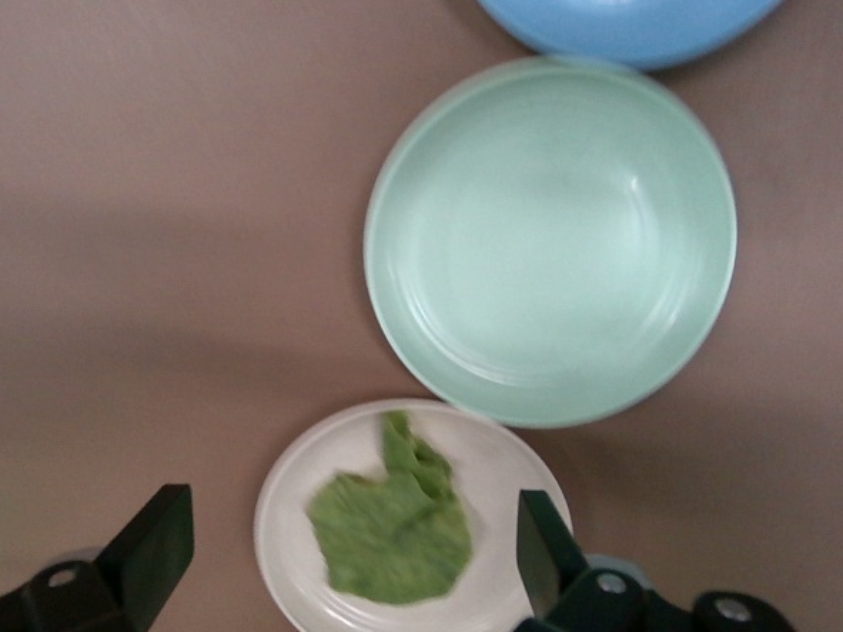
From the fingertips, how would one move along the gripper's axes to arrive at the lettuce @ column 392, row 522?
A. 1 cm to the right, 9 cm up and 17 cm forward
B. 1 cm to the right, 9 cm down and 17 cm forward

B.

